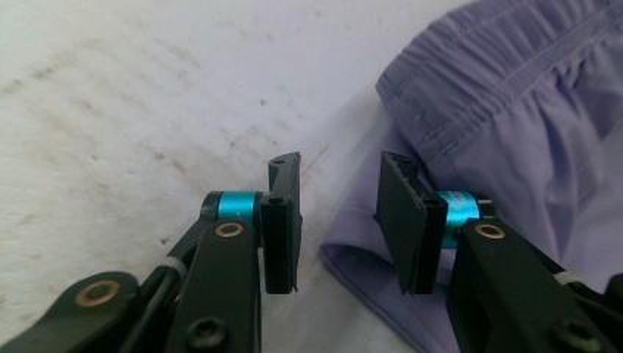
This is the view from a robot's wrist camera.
How much farther from the camera is the spot at (31, 194) than the spot at (469, 230)? (Unit: mm) Answer in a sentence. Answer: The difference in camera distance, the spot at (31, 194) minus the spot at (469, 230), is 22 millimetres.
For this image, determine the depth of the spot at (124, 56). (Unit: mm) Answer in a sentence. Answer: The spot at (124, 56) is at a depth of 130 millimetres.
Please verify whether the lens is less than 59 millimetres from the spot at (507, 181). Reply YES or NO. Answer: NO
Quick one: depth of the spot at (3, 222)? (Unit: mm) Answer in a sentence. Answer: Seen from the camera, the spot at (3, 222) lies at a depth of 88 millimetres.
Depth of the spot at (294, 319) from the viewer? (Unit: mm) Answer in a sentence. Answer: The camera sees the spot at (294, 319) at a depth of 95 millimetres.
Distance between the spot at (294, 319) and the spot at (124, 56) please
(Unit: mm) Answer in a sentence. Answer: In the real scene, the spot at (294, 319) and the spot at (124, 56) are separated by 122 millimetres, point to point.
Determine the distance from the spot at (507, 181) to the spot at (31, 194). (Unit: mm) Answer in a sentence. Answer: The 3D distance between the spot at (507, 181) and the spot at (31, 194) comes to 146 millimetres.
